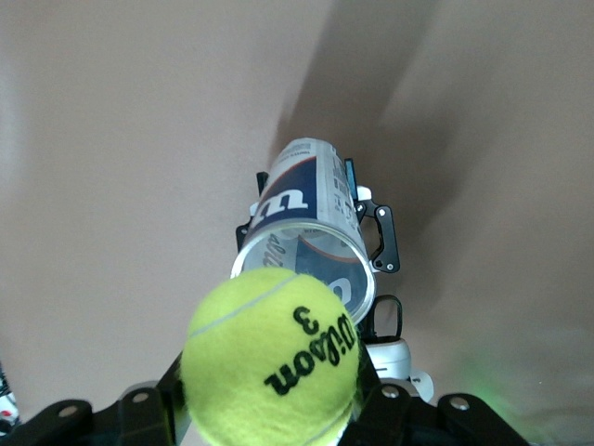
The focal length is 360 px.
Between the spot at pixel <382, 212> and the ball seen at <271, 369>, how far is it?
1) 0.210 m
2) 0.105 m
1
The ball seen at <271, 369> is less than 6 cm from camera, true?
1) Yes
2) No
2
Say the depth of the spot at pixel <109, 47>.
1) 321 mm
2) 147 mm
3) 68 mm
1
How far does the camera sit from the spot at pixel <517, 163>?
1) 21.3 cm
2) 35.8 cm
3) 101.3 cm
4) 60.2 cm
2
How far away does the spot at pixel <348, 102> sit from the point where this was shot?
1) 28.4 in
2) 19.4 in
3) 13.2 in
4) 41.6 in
3
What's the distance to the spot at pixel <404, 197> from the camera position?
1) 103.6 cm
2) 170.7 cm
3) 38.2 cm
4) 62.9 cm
3
